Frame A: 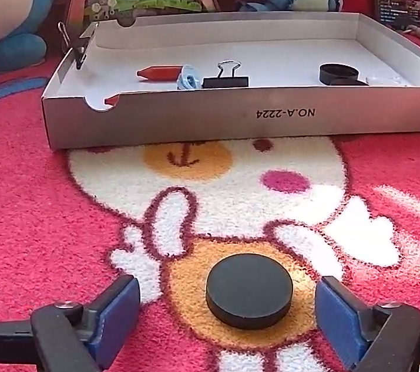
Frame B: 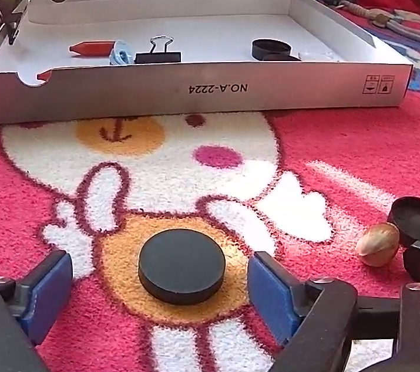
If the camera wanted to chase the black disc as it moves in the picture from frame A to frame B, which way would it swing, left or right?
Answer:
left
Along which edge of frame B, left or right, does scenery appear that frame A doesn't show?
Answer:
right
